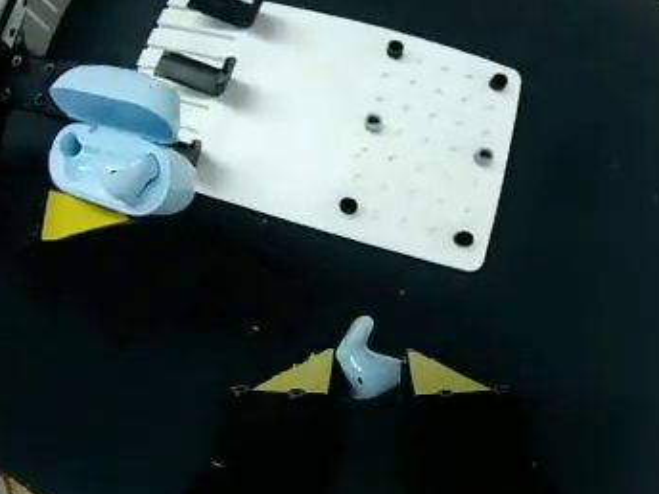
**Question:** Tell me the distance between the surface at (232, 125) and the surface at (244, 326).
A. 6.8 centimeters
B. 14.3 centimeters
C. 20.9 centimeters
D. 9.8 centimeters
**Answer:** B

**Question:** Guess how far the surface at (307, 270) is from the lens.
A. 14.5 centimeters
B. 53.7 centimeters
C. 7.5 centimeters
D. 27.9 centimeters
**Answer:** D

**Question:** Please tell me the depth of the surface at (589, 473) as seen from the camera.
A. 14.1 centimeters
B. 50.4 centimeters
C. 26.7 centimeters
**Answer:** C

